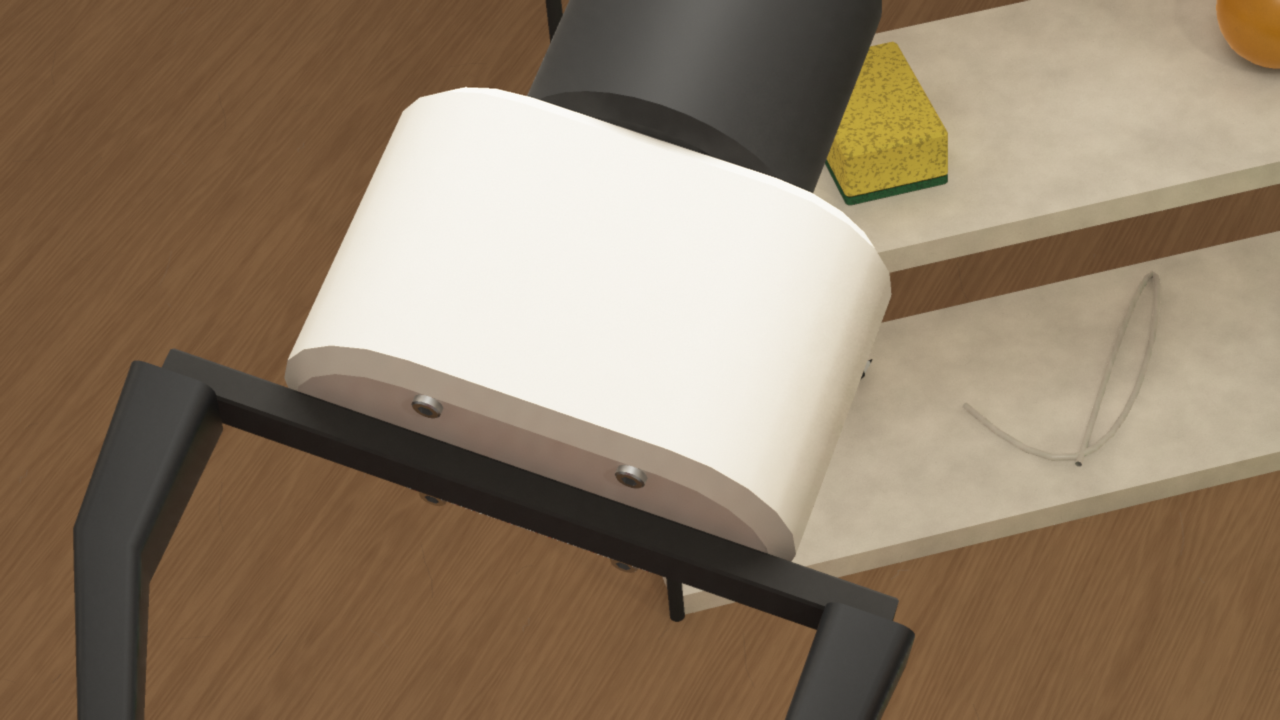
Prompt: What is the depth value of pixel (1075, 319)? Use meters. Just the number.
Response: 2.10

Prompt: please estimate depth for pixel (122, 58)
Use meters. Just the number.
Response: 2.44

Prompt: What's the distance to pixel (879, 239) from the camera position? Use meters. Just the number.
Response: 1.80

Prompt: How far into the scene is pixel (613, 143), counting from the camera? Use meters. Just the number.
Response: 0.50

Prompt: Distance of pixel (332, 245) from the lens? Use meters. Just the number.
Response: 2.25

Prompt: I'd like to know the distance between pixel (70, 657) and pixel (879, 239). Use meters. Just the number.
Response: 0.59

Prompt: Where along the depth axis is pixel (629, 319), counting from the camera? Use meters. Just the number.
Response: 0.48

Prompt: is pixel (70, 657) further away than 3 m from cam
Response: no

